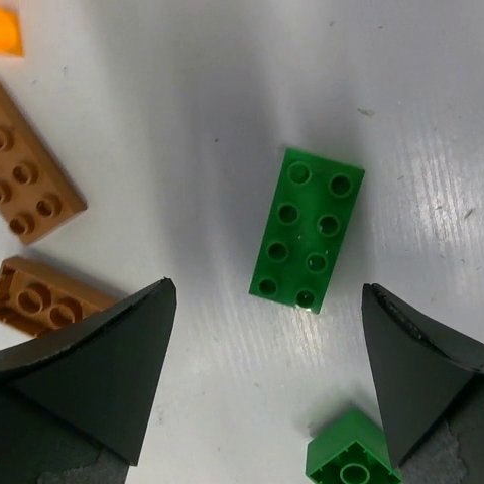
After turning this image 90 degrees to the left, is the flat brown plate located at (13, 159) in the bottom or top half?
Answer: bottom
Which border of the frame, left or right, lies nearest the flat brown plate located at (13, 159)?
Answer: left
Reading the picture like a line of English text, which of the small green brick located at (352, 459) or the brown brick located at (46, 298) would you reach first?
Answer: the brown brick
